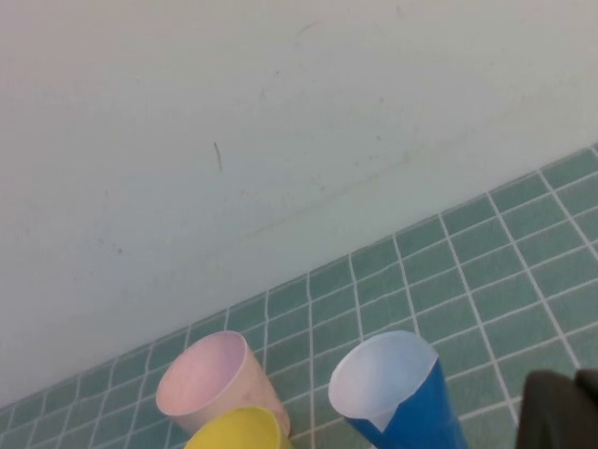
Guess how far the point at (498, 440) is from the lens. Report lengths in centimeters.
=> 37.7 cm.
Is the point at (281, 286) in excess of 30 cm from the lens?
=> Yep.
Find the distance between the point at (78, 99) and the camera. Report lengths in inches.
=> 20.7 in.
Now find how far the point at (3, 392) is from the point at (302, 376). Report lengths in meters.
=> 0.377 m.
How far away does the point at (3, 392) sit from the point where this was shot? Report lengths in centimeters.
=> 69.6 cm.
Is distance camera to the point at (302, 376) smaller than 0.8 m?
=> Yep.
